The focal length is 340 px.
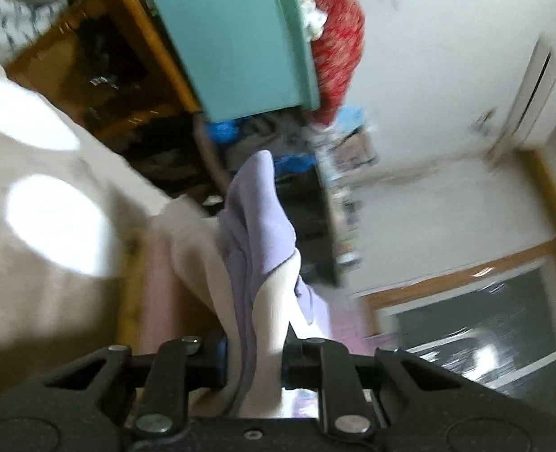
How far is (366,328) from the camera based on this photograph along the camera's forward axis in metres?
1.748

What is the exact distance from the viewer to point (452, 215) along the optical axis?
1.960 m

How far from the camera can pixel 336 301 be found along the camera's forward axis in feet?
5.943

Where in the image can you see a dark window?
[477, 340]

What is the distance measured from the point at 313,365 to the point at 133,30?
69.9cm

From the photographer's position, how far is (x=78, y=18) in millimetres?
497

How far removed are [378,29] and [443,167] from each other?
1.273 meters

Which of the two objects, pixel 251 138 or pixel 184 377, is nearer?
pixel 184 377

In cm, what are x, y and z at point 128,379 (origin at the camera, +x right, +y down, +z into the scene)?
(-4.1, 4.2, 7.9)

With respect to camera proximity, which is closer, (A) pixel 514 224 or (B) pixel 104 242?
(B) pixel 104 242

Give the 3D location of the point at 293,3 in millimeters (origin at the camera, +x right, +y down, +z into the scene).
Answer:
(38, -441, 555)

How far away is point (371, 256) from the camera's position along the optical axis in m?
1.973

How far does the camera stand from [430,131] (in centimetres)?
178.5

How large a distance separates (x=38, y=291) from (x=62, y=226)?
0.041 metres

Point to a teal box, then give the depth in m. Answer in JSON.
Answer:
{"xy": [239, 35], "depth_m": 0.624}

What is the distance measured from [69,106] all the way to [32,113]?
0.784 m

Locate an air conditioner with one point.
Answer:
(544, 89)

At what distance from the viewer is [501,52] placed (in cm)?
126.0

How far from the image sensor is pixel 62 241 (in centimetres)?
14.6

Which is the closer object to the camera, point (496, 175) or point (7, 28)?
point (7, 28)
